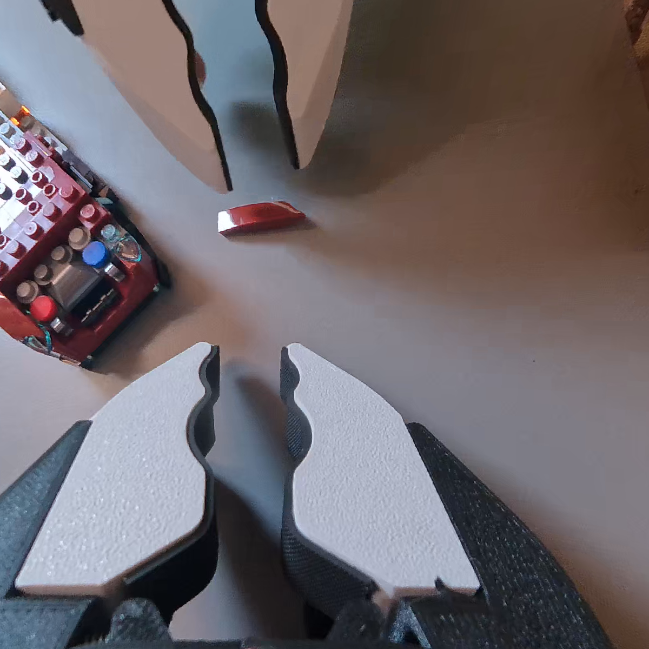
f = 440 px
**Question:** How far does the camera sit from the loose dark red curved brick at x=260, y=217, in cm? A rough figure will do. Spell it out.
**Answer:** sixteen centimetres

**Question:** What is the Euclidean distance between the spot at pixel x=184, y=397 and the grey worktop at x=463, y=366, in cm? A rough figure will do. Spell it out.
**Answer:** nine centimetres

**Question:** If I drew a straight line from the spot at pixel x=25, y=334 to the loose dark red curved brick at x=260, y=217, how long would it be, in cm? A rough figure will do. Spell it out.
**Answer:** nine centimetres

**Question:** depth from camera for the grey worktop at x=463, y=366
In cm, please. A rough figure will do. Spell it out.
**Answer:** fourteen centimetres

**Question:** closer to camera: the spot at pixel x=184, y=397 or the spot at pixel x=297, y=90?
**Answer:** the spot at pixel x=184, y=397

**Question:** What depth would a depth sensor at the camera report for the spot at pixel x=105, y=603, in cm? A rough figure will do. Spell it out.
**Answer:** five centimetres

